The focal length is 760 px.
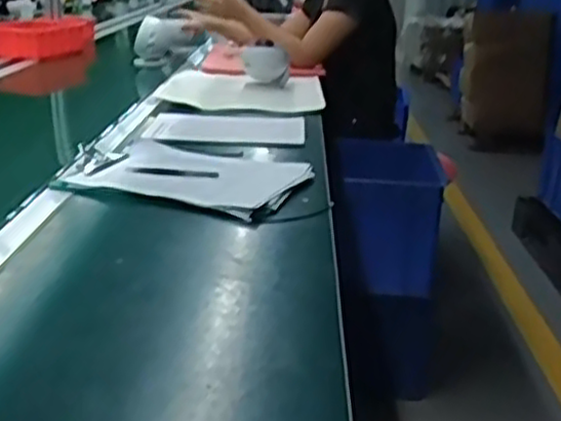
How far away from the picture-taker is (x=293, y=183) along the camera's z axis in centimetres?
104.4

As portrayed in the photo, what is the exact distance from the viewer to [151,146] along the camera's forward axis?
117.6cm

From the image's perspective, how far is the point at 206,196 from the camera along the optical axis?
3.248 feet

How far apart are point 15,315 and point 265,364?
232 mm

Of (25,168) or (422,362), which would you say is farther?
(25,168)

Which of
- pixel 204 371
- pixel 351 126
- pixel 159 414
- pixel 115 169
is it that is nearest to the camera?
pixel 159 414

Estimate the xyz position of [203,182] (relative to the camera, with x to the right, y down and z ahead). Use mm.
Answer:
(-106, -39, 1044)

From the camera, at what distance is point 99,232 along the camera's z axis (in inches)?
34.40

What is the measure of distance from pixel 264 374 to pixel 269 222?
1.119 feet

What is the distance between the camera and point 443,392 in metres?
1.83

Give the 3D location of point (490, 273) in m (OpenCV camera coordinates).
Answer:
(0.748, 0.225, 2.696)

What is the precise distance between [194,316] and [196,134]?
27.56 inches

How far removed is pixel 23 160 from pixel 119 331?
1737 millimetres

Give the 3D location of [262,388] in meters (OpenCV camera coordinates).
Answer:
(-0.014, 0.138, 0.588)

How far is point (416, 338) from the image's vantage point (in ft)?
5.96

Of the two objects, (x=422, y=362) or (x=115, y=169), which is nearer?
(x=115, y=169)

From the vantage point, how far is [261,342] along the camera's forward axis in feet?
2.16

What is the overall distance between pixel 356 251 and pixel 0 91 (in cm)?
114.9

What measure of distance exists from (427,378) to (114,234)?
1159mm

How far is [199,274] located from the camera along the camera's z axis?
789 millimetres

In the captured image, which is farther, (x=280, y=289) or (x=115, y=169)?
(x=115, y=169)

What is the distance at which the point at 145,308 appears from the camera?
73.5 centimetres

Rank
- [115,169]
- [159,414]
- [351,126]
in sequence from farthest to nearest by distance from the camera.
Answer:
[351,126] > [115,169] > [159,414]
